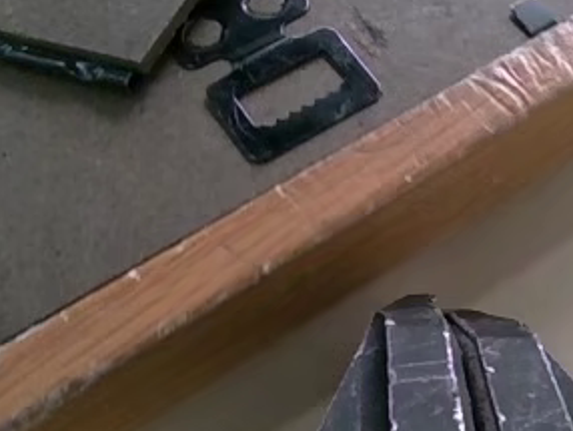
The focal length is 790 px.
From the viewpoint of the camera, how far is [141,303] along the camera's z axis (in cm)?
9.1

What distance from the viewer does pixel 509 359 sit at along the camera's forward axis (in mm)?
79

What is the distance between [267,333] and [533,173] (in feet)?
0.143

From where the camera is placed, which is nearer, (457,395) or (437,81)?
(457,395)

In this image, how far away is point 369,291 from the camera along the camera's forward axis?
0.114 m

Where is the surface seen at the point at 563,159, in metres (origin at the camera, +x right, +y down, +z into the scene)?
(0.040, -0.008, 0.113)

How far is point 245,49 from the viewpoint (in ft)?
0.358

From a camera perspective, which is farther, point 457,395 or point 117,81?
point 117,81

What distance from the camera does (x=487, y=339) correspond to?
0.276 feet

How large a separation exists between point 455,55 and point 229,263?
4.1cm

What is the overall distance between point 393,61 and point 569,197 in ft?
0.115

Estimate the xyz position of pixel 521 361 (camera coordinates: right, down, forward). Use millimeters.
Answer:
(24, 15, 79)

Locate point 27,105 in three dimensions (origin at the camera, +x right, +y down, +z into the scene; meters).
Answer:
(-0.033, -0.014, 0.110)

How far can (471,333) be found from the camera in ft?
0.282

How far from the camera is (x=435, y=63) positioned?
10.4 cm

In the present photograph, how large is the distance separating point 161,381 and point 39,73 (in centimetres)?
4.5

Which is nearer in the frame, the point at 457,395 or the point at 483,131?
the point at 457,395

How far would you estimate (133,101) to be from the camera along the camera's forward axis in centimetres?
10.8

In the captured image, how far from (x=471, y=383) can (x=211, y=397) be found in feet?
0.142

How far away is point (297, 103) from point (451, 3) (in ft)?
0.086

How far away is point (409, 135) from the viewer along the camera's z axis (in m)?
0.097
